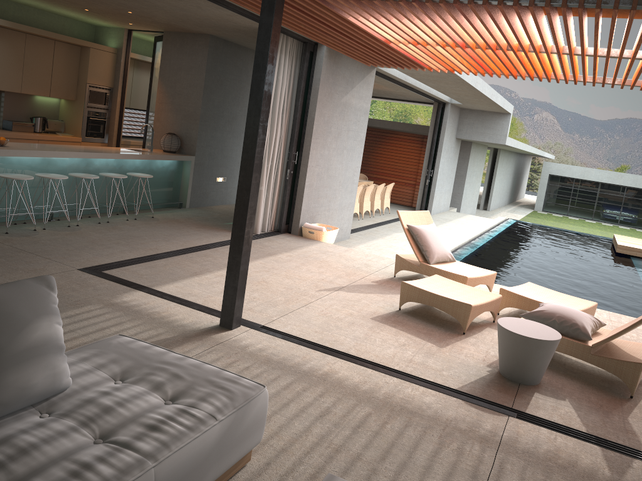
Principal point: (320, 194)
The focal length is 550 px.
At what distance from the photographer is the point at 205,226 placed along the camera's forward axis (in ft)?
26.9

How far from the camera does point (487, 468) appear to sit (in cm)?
295

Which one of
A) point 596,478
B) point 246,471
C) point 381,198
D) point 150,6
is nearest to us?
point 246,471

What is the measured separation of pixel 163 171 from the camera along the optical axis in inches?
356

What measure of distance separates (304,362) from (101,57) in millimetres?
7883

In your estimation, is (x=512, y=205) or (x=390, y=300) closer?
(x=390, y=300)

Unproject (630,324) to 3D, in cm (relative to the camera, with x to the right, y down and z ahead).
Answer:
(261, 110, 467)

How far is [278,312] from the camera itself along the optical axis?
497 centimetres

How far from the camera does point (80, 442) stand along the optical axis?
203cm

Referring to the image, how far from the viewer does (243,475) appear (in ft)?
8.54

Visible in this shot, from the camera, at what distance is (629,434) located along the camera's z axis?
3.63 m

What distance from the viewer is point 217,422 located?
90.4 inches

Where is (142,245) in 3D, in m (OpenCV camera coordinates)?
(-2.10, 0.61, 6.54)

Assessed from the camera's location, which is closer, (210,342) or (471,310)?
(210,342)

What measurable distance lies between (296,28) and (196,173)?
402 cm

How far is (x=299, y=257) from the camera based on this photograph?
23.6ft

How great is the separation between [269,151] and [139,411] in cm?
608

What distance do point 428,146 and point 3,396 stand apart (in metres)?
14.8

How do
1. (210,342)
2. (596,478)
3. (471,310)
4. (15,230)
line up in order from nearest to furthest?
(596,478), (210,342), (471,310), (15,230)

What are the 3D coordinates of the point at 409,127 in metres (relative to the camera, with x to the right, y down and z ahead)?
(2.82, -2.13, 17.73)

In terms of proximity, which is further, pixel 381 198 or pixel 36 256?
pixel 381 198

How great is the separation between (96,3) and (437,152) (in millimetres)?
10504

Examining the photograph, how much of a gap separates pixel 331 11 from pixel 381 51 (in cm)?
205
